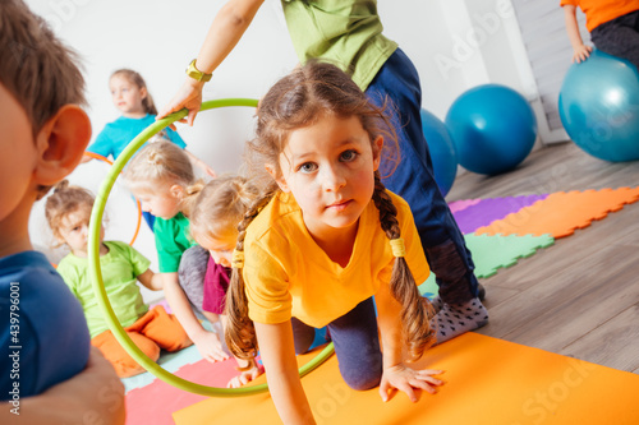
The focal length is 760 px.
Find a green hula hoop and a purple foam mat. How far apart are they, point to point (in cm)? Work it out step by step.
Green hula hoop: pixel (99, 272), depth ~ 172.6 cm
Purple foam mat: pixel (491, 211), depth ~ 288.9 cm
Difference in the image plane ~ 115.9 cm
Depth difference = 288.9 - 172.6 = 116.3 cm
Straight-line distance = sqrt(difference in the image plane**2 + depth difference**2) = sqrt(115.9**2 + 116.3**2) = 164.2 cm
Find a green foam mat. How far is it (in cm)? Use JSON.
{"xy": [493, 254], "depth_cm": 235.6}
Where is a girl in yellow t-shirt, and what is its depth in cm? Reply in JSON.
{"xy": [329, 244], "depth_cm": 163.0}
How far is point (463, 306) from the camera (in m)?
1.889
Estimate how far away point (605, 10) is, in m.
2.706
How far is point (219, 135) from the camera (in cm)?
329.7
